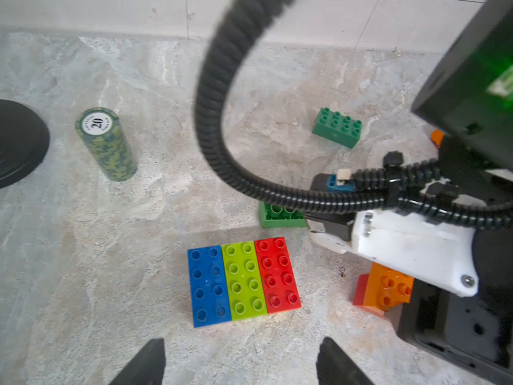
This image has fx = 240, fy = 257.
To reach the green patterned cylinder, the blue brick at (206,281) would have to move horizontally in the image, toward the left.
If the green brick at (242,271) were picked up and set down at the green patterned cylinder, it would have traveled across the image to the left.
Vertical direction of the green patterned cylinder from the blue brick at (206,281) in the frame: up
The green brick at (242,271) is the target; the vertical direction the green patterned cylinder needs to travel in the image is down.
